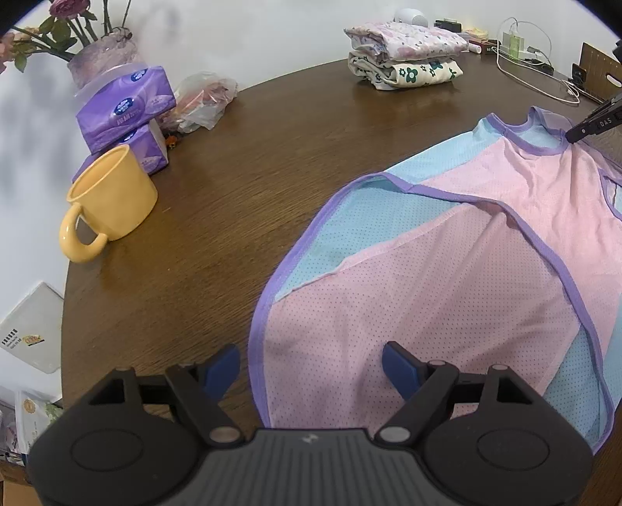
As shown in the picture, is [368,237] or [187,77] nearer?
[368,237]

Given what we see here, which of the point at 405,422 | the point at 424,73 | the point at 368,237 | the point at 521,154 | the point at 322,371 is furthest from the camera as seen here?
the point at 424,73

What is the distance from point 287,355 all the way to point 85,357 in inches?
7.72

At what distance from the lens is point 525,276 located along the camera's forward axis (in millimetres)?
166

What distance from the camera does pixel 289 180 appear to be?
270 mm

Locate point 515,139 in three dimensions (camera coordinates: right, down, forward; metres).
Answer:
(0.246, -0.168, 0.252)

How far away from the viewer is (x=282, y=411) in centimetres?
15.3

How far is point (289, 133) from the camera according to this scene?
0.329 m

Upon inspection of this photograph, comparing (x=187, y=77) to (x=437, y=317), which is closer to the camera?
(x=437, y=317)

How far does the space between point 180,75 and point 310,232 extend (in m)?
0.502

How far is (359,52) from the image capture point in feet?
1.190

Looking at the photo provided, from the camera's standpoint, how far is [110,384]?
0.247 ft

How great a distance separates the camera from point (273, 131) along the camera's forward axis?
34.1 centimetres

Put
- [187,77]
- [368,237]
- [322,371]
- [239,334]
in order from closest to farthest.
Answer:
1. [322,371]
2. [239,334]
3. [368,237]
4. [187,77]

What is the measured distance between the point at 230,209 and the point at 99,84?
0.933 feet

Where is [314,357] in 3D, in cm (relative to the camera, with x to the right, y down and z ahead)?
(0.2, 4.6, 16.7)

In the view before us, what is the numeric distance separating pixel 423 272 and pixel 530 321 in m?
0.084

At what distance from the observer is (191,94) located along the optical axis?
0.383 meters

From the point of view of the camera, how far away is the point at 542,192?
20.5 centimetres

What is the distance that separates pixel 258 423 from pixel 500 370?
130 millimetres

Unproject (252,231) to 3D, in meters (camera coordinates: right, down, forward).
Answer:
(-0.050, -0.041, 0.239)

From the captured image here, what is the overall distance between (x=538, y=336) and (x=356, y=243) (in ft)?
0.480
